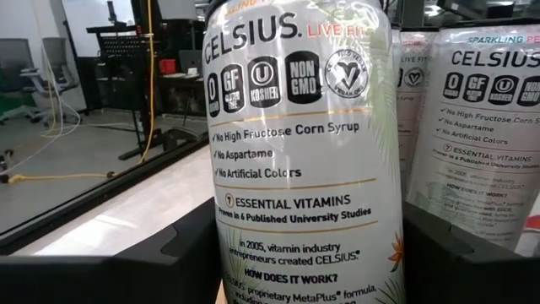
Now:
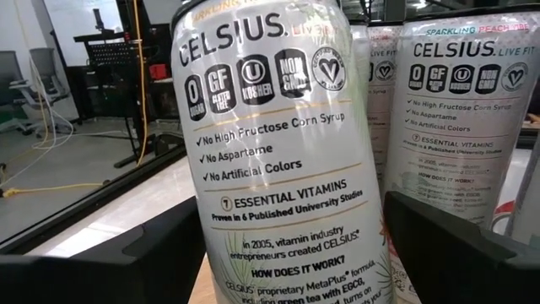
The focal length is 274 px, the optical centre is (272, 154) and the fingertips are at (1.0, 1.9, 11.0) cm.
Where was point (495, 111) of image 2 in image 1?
[536, 125]
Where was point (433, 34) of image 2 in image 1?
[475, 42]
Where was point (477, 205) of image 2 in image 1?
[508, 221]
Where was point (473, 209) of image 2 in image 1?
[503, 225]
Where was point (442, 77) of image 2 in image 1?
[482, 87]
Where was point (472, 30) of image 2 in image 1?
[519, 40]
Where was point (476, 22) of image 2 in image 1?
[524, 31]
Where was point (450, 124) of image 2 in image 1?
[486, 136]
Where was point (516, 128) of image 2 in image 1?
out of view
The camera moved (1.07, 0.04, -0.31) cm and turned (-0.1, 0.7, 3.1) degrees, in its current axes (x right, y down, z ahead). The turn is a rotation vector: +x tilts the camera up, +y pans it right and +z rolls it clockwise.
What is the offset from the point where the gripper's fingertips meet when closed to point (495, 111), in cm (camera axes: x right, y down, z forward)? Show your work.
In image 1: (536, 125)
Lens distortion: small
Corrected for the turn = (536, 125) rotated by (0.1, -0.7, -3.1) degrees = (528, 111)
Disparity in x = 528 - 495 = 33 px
Pixels from centre = 528 - 272 = 256 px
Depth = (focal length · move right - pixels from centre · move ahead) / disparity = (274 · 1.07 - 256 · (-0.31)) / 33 = (293.18 - (-79.36)) / 33 = 372.54 / 33 = 11.3 cm
Right of the camera ≈ 9.4 cm
Down from the camera ≈ -1.8 cm
From the fingertips = (right, down, depth) - fingertips = (9.4, -1.8, 11.3) - (1.0, 1.9, 11.0) = (8.4, -3.7, 0.3) cm
Between the fingers? no
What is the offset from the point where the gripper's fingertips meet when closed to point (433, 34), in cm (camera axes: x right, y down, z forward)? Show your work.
In image 1: (475, 42)
Lens distortion: small
Corrected for the turn = (475, 42) rotated by (0.1, -0.7, -3.1) degrees = (464, 32)
Disparity in x = 464 - 433 = 31 px
Pixels from centre = 464 - 272 = 192 px
Depth = (focal length · move right - pixels from centre · move ahead) / disparity = (274 · 1.07 - 192 · (-0.31)) / 31 = (293.18 - (-59.52)) / 31 = 352.7 / 31 = 11.4 cm
Right of the camera = (x - centre x) · depth / focal length = (433 - 272) · 11.4 / 274 = 6.7 cm
Down from the camera = (y - centre y) · depth / focal length = (34 - 154) · 11.4 / 274 = -5.0 cm
From the fingertips = (right, down, depth) - fingertips = (6.7, -5.0, 11.4) - (1.0, 1.9, 11.0) = (5.7, -6.9, 0.4) cm
Between the fingers? no
